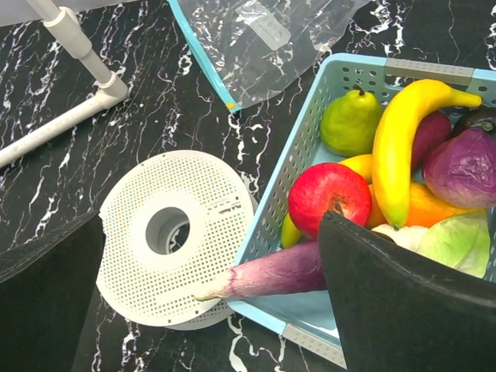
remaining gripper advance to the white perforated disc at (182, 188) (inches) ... 7.0
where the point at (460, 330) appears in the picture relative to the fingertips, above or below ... below
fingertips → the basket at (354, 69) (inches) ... 13.0
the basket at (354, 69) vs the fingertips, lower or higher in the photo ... higher
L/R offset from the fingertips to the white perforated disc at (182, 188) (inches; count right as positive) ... -1.3
